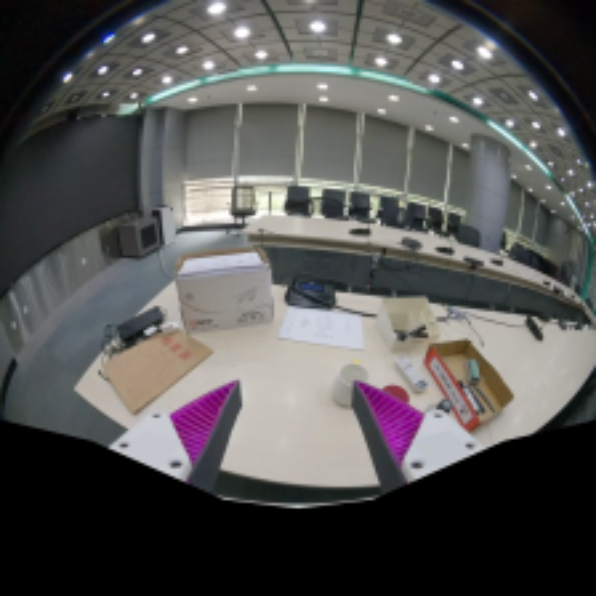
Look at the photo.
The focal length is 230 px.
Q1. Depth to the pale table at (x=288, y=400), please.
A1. about 1.8 feet

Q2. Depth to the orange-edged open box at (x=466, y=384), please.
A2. about 1.9 feet

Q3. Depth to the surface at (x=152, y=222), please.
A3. about 10.9 feet

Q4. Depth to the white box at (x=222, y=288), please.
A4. about 2.3 feet

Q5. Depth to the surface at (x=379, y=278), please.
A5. about 7.6 feet

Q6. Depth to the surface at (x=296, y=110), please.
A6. about 12.6 feet

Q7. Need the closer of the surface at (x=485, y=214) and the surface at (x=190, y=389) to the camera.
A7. the surface at (x=190, y=389)

